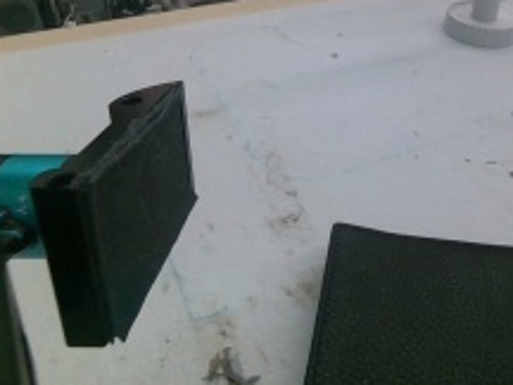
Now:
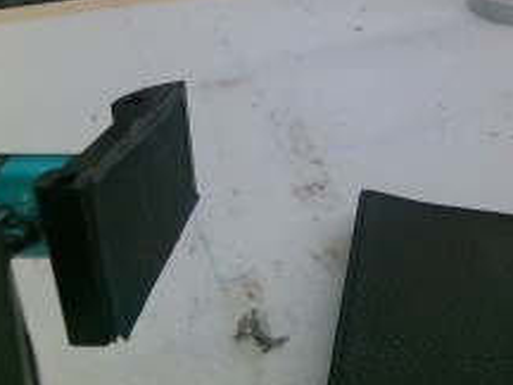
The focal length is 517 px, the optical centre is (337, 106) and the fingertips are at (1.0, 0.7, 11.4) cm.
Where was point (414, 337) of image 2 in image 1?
[384, 375]
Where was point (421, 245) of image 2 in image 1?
[392, 279]
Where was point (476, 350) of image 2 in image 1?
out of view
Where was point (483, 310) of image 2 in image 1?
[453, 344]
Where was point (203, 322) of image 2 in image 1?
[174, 363]
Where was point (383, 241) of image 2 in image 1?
[355, 275]
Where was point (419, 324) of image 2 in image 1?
[389, 361]
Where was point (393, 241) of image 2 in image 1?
[364, 274]
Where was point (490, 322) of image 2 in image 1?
[460, 356]
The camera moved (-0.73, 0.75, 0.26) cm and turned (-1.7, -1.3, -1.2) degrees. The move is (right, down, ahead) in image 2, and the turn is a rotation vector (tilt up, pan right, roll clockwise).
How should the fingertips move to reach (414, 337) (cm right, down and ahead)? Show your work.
In image 1: (384, 375)
Lens distortion: small
Without the rotation = (384, 375) rotated by (1.7, 1.3, 1.2) degrees = (390, 357)
Parallax in x = 390 - 414 = -24 px
Pixels from centre = 390 - 337 = 53 px
Depth = (focal length · move right - pixels from centre · move ahead) / parallax = (517 · (-0.73) - 53 · 0.26) / (-24) = (-377.41 - 13.78) / (-24) = -391.19 / (-24) = 16.3 cm
Right of the camera = (x - centre x) · depth / focal length = (414 - 337) · 16.3 / 517 = 2.4 cm
Down from the camera = (y - centre y) · depth / focal length = (337 - 106) · 16.3 / 517 = 7.3 cm
Offset = (right, down, depth) - fingertips = (2.4, 7.3, 16.3) - (1.0, 0.7, 11.4) = (1.4, 6.6, 4.9) cm
Between the fingers? no
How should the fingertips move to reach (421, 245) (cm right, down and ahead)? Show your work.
In image 1: (392, 279)
Lens distortion: small
Without the rotation = (392, 279) rotated by (1.7, 1.3, 1.2) degrees = (400, 264)
Parallax in x = 400 - 421 = -21 px
Pixels from centre = 400 - 337 = 63 px
Depth = (focal length · move right - pixels from centre · move ahead) / parallax = (517 · (-0.73) - 63 · 0.26) / (-21) = (-377.41 - 16.38) / (-21) = -393.79 / (-21) = 18.8 cm
Right of the camera = (x - centre x) · depth / focal length = (421 - 337) · 18.8 / 517 = 3.1 cm
Down from the camera = (y - centre y) · depth / focal length = (245 - 106) · 18.8 / 517 = 5.1 cm
Offset = (right, down, depth) - fingertips = (3.1, 5.1, 18.8) - (1.0, 0.7, 11.4) = (2.1, 4.4, 7.4) cm
Between the fingers? no
